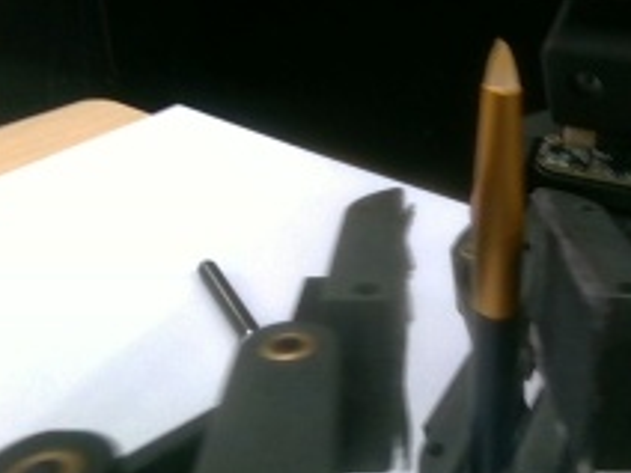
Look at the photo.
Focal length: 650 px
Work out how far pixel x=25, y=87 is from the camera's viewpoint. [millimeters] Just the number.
1418
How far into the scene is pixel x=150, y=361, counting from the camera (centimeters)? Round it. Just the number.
35
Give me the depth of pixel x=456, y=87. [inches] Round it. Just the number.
41
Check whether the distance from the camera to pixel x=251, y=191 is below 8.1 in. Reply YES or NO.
NO
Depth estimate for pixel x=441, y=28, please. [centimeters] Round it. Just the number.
102
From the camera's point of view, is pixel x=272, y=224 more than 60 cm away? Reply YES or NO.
NO
